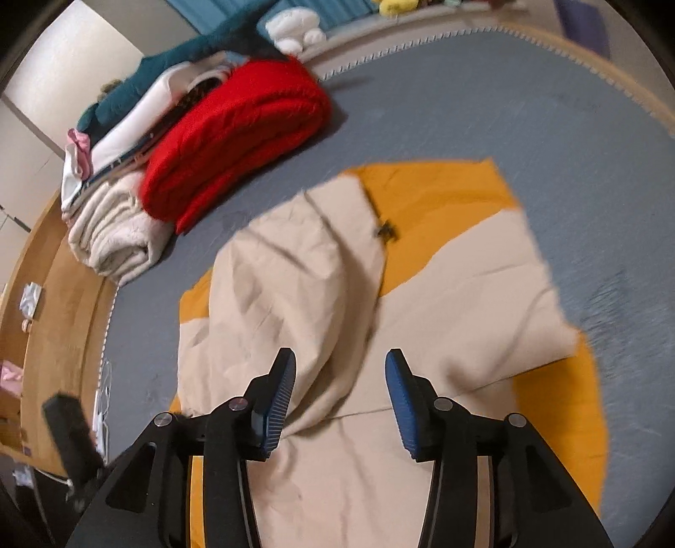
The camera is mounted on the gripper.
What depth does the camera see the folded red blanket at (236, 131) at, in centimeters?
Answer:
I'd estimate 45.3 cm.
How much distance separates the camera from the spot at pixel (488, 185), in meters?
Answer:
Looks like 0.271 m.
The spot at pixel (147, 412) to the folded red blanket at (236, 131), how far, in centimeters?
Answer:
approx 67.3 cm
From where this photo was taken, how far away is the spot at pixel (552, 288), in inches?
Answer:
Approximately 7.2 in.
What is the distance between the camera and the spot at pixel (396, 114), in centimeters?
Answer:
The camera is 44.8 cm from the spot at pixel (396, 114).
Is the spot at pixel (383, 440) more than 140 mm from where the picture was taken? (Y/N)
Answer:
Y
